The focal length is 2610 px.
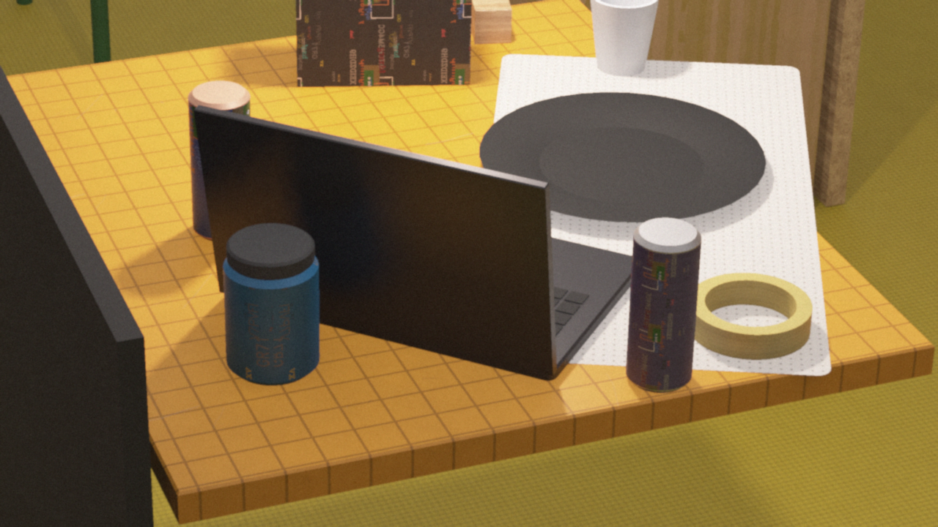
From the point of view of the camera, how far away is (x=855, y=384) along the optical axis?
83.83 inches

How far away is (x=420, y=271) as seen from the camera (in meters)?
2.064

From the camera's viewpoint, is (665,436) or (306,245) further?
(665,436)

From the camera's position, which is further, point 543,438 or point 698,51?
point 698,51

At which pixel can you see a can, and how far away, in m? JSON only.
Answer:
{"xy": [663, 304], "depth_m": 2.023}

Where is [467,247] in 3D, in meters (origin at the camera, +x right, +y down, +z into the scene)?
(-0.001, -0.013, 2.027)

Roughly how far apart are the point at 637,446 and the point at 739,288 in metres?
1.158

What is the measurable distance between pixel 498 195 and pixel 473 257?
0.072 metres

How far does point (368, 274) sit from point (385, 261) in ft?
0.080

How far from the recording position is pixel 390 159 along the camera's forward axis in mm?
2005

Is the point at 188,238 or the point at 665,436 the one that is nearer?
the point at 188,238

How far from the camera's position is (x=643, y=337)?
204.4 cm

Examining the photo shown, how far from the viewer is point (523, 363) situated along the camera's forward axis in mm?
2077

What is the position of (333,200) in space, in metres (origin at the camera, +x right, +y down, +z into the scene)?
(-0.107, -0.050, 2.057)

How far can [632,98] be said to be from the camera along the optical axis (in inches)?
98.58

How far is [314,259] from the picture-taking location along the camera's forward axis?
204.2 cm

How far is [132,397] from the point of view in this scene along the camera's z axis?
1.868 meters

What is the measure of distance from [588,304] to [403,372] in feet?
0.580
